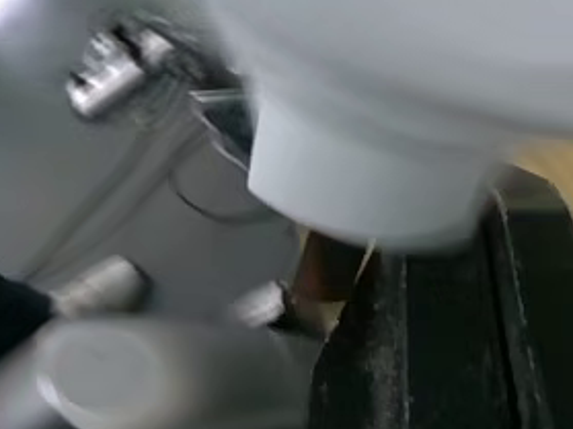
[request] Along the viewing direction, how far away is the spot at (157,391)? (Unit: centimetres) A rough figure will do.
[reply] 47 cm
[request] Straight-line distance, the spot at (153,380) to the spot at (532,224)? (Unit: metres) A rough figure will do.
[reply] 0.42 m
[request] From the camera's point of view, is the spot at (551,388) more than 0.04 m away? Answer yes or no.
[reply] yes
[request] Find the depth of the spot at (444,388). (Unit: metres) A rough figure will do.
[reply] 0.06 m
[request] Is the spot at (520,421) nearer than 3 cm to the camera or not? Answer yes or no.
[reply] no
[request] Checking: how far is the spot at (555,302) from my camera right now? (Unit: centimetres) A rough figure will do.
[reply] 7 cm
